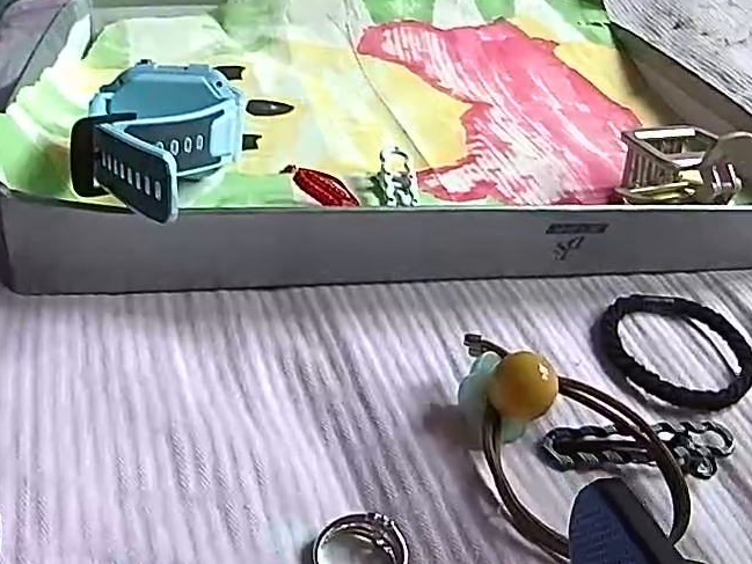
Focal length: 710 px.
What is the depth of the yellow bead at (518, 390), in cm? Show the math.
Actual span ≈ 1.8 cm
Edge pixels: (498, 412), (547, 362)
Span in the image = √((547 - 498)² + (412 - 362)²) = 70 px
Depth = focal length · actual span / span in the image = 710 · 1.8 / 70 = 18.3 cm
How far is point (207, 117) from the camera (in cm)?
22.9
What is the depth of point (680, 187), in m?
0.257
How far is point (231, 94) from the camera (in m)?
0.251
